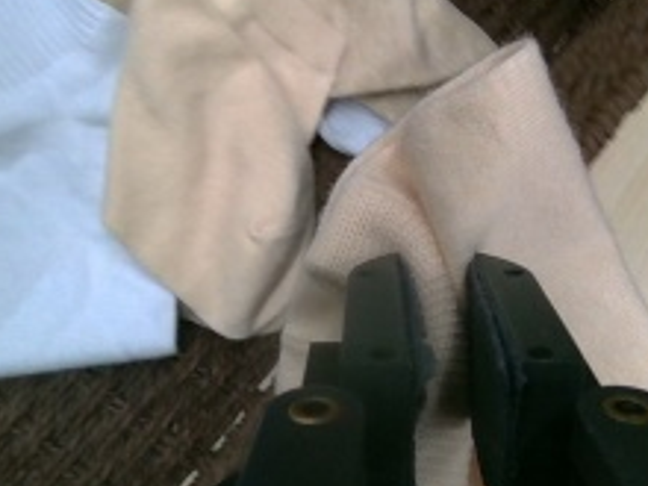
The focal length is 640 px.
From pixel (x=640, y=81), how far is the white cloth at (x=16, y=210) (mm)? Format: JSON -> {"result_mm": 205}
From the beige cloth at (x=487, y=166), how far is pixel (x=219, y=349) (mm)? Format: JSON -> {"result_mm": 164}
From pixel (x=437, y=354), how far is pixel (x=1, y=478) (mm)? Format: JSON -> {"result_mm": 185}
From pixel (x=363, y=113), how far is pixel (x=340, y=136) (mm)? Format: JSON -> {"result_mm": 13}
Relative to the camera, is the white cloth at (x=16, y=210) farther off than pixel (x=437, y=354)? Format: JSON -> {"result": true}
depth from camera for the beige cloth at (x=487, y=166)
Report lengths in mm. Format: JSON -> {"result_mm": 104}
